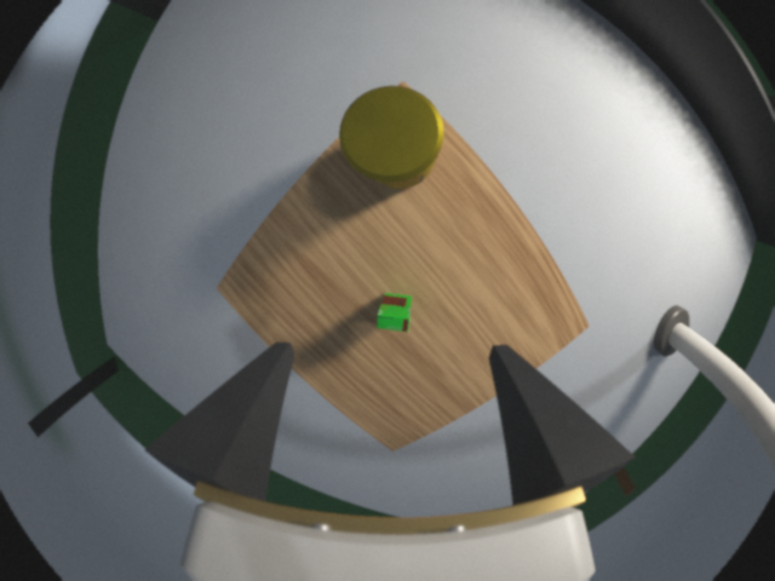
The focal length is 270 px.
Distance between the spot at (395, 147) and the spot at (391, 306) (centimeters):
16
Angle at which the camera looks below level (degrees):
70
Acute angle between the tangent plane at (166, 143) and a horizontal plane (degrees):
0
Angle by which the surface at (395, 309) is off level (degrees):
90
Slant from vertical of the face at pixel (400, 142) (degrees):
90
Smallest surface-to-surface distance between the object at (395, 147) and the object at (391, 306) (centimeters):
12
